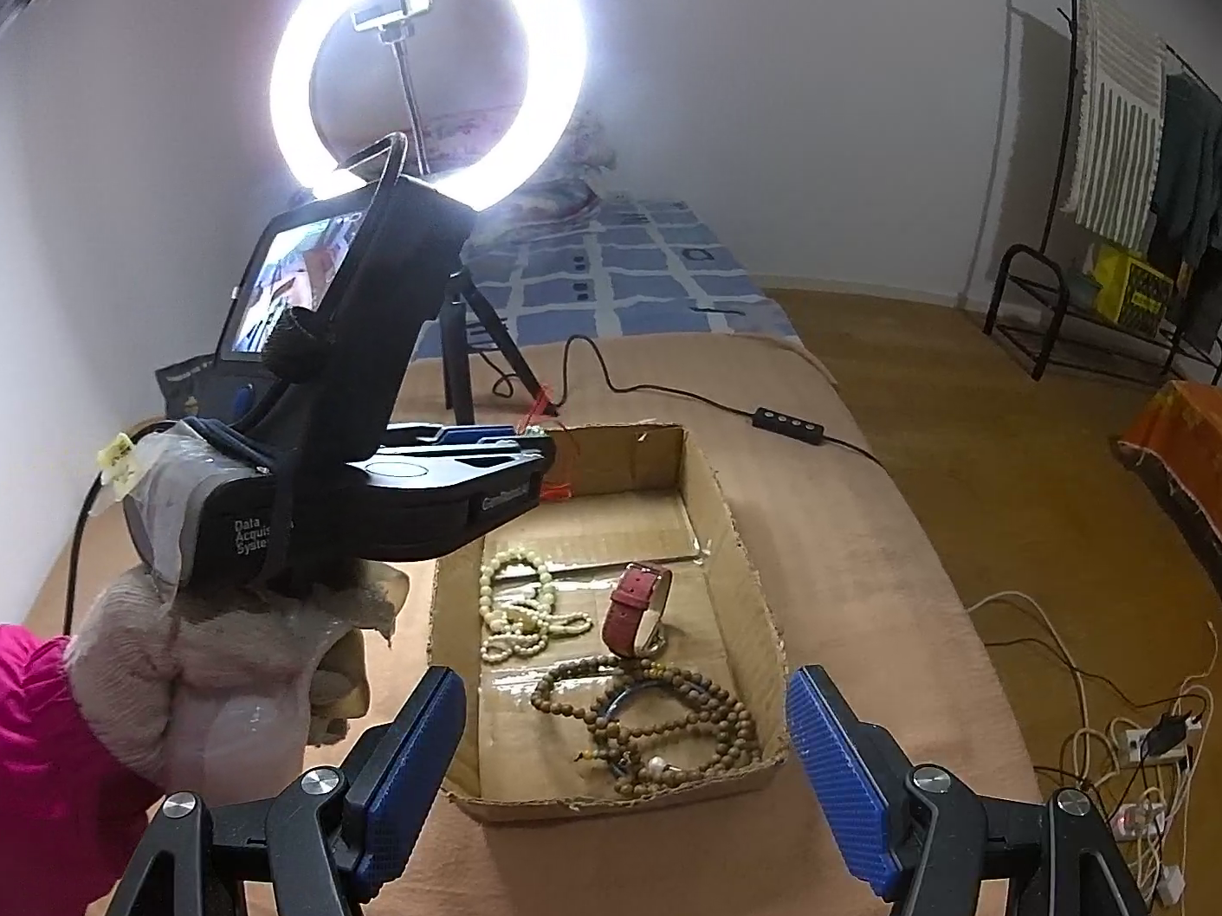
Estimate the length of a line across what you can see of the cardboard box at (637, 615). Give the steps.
Physical span ≈ 18.3 cm
Edge pixels: (430, 641), (765, 600)
Span in pixels = √((765 − 430)² + (641 − 600)²) = 337 px
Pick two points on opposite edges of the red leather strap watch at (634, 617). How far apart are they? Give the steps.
Physical span ≈ 5.3 cm
Edge pixels: (629, 656), (642, 563)
Span in pixels = √((642 − 629)² + (656 − 563)²) = 94 px
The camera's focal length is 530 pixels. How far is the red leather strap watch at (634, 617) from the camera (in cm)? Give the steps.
Depth = focal length × physical span ÷ span in pixels = 530 × 5.3 ÷ 94 = 29.9 cm
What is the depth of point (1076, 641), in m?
0.66
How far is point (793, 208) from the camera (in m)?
1.43
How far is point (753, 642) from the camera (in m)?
0.28
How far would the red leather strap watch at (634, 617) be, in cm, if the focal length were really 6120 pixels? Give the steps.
Depth = focal length × physical span ÷ span in pixels = 6120 × 5.3 ÷ 94 = 345.1 cm
